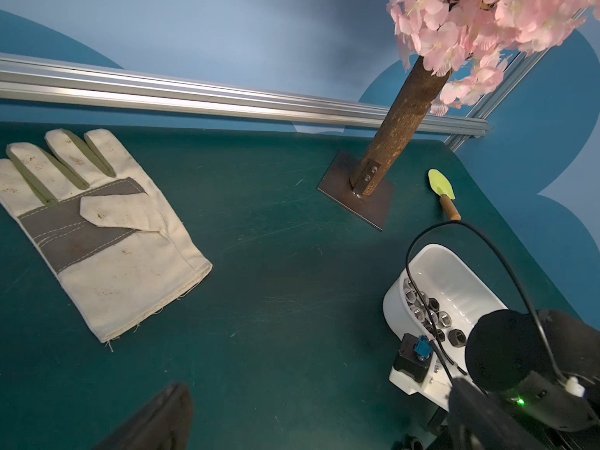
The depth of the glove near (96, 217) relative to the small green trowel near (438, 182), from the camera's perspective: closer.
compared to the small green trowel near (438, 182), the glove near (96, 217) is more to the left in this shot.
